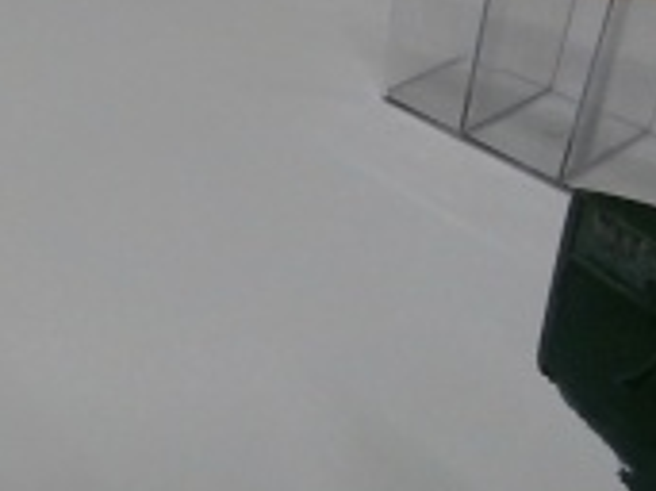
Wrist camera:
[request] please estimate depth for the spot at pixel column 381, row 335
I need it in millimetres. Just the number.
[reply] 252
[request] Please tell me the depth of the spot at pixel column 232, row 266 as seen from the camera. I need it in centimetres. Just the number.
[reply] 27.0
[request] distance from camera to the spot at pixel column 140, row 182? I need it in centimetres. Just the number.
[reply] 30.1
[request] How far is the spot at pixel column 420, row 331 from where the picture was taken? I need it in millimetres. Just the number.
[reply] 255
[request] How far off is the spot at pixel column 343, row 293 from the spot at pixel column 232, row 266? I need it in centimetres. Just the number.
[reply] 3.6
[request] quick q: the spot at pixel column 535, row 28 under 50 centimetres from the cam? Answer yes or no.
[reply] Yes.
